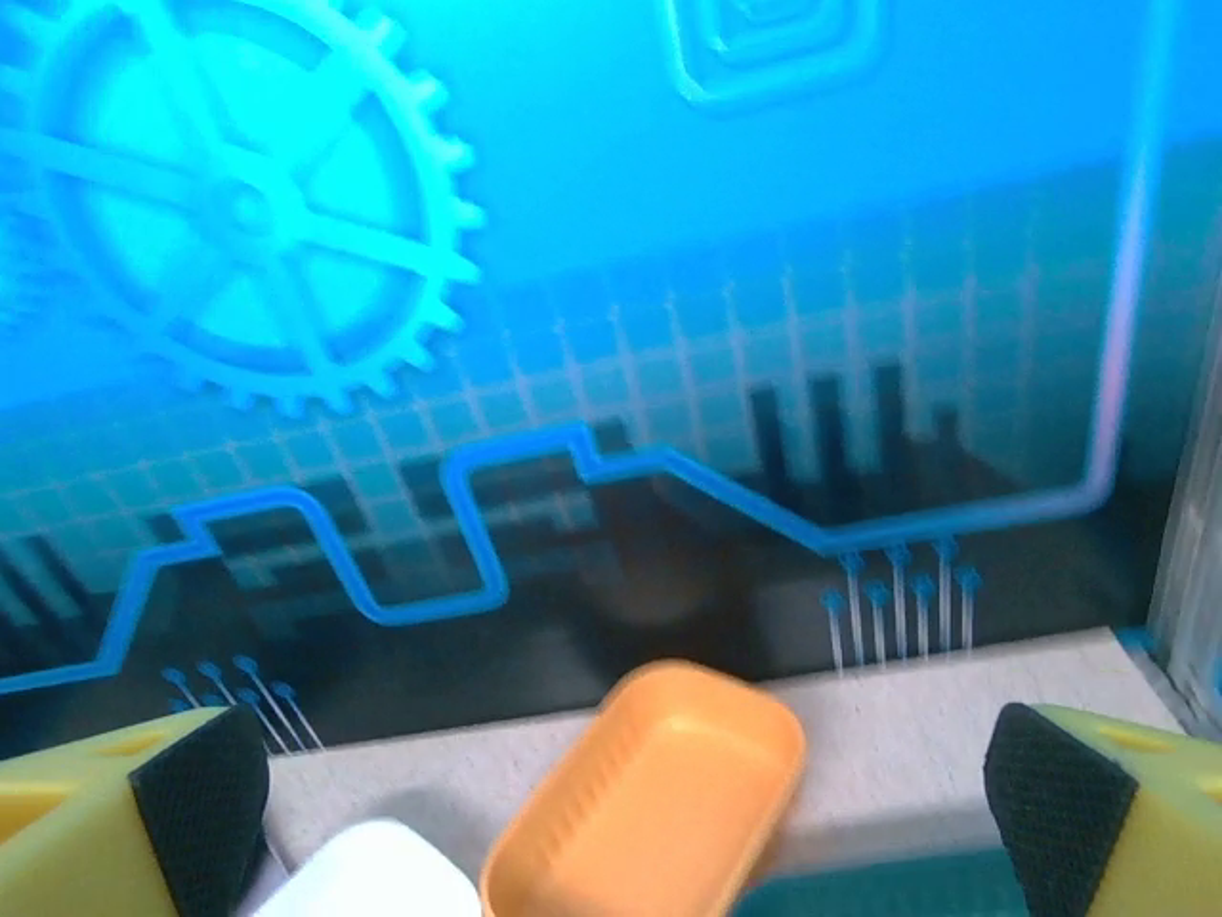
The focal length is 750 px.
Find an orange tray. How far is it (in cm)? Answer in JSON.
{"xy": [650, 803], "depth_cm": 59.2}
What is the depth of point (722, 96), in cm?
41.6
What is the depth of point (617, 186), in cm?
44.4
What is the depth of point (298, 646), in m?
0.655
